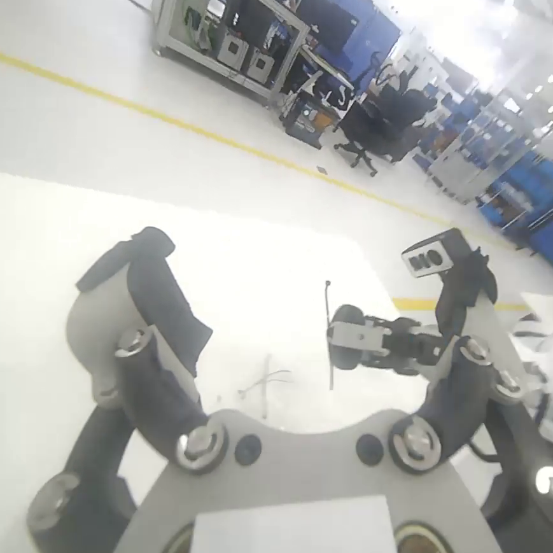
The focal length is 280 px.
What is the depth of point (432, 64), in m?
4.23
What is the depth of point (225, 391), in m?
0.39
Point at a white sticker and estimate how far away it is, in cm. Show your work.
Position in the image: (335, 543)
Opposite edges: (192, 540), (394, 540)
Apparent size = 394 - 192 = 202 px
Real size: about 3.3 cm
Depth = focal length * real size / apparent size = 280 * 3.3 / 202 = 4.6 cm
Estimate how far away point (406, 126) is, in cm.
384.1
